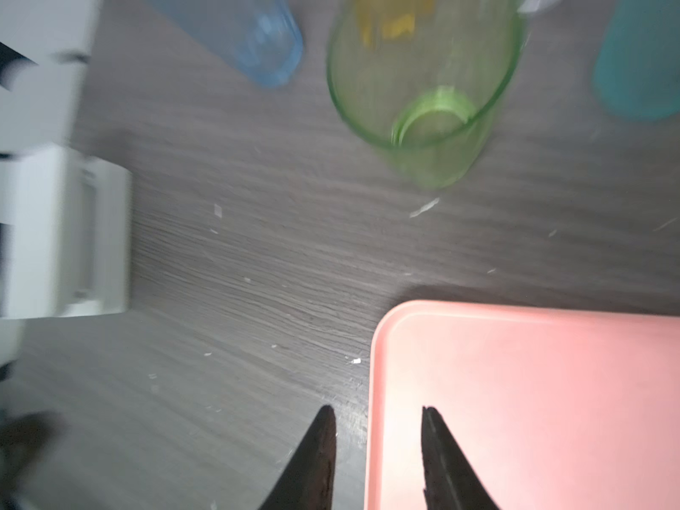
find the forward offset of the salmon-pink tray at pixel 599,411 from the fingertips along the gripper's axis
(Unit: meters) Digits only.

0.049

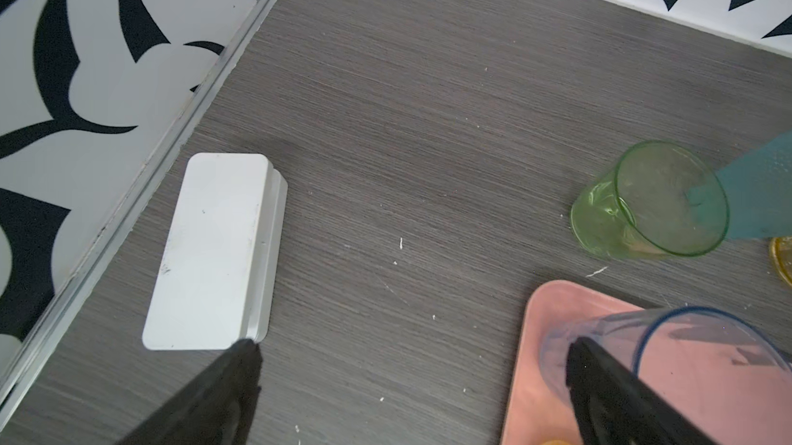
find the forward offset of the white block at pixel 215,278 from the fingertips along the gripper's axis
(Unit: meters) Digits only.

0.121

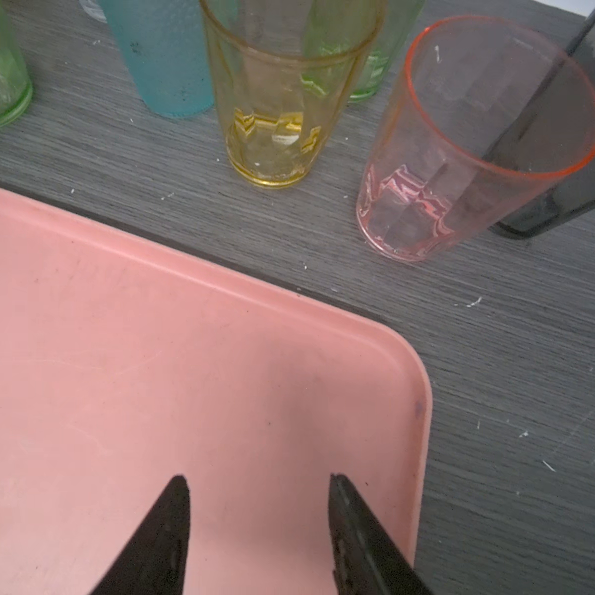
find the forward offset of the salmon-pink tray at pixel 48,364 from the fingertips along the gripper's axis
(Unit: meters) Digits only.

0.080

